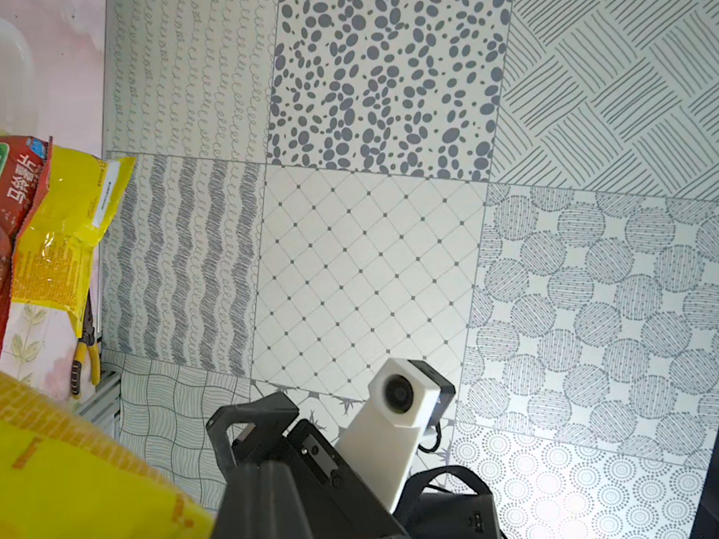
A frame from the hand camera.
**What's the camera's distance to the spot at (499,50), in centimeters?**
It's 69.8 cm away.

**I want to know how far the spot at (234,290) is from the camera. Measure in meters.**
Around 0.771 m.

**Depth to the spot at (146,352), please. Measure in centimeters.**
The spot at (146,352) sits about 79.9 cm away.

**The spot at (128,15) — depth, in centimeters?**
The depth is 69.0 cm.

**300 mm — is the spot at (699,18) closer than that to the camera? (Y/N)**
N.

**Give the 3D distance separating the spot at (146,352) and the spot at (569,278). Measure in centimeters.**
They're about 70.7 cm apart.

